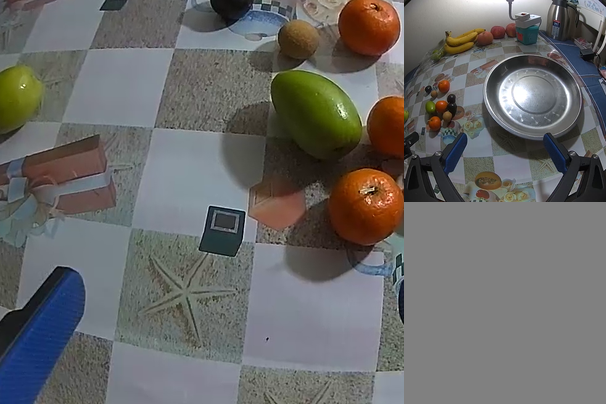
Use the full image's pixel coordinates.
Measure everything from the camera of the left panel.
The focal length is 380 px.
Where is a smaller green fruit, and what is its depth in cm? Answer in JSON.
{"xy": [10, 100], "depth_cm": 20.6}
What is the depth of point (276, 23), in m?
0.249
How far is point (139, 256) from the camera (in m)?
0.190
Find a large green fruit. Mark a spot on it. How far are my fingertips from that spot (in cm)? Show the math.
Where the fingertips would meet: at (237, 257), depth ≈ 13.1 cm
Large green fruit: at (315, 114), depth ≈ 18.1 cm
Forward = object depth − fingertip depth = 18.1 − 13.1 = 5.0 cm
Right of the fingertips ≈ 3.8 cm
Down from the fingertips ≈ -5.7 cm
Distance = √(forward² + right² + down²) = √(5.0² + 3.8² + (-5.7)²) = 8.5 cm
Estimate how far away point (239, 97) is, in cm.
22.6
